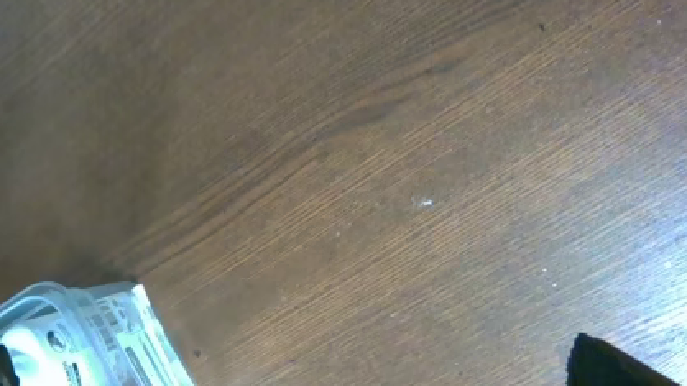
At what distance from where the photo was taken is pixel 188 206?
360 millimetres

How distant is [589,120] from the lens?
330 mm

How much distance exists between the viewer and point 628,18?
1.074ft

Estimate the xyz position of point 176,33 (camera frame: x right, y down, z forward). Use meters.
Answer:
(-0.118, -0.113, 0.362)

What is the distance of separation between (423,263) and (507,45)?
0.142 m

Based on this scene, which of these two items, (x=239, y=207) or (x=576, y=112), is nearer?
(x=576, y=112)

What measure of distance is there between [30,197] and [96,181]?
5.8 centimetres

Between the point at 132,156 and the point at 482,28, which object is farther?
the point at 132,156

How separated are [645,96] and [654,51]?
2.6 cm

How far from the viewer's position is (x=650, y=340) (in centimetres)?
32.6

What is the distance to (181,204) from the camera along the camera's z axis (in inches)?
14.19

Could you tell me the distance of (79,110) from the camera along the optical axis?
37.1cm

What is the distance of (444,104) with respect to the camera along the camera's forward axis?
34.0cm

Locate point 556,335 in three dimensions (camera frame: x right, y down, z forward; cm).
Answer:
(12.2, 8.3, 33.2)

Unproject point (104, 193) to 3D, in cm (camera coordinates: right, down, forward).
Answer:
(-17.4, 0.0, 36.8)

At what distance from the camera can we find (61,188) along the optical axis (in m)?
0.373

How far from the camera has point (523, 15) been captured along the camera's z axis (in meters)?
0.334

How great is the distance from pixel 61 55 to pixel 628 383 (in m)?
0.407

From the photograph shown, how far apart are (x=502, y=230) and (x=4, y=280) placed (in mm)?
359

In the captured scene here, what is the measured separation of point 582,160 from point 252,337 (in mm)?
232
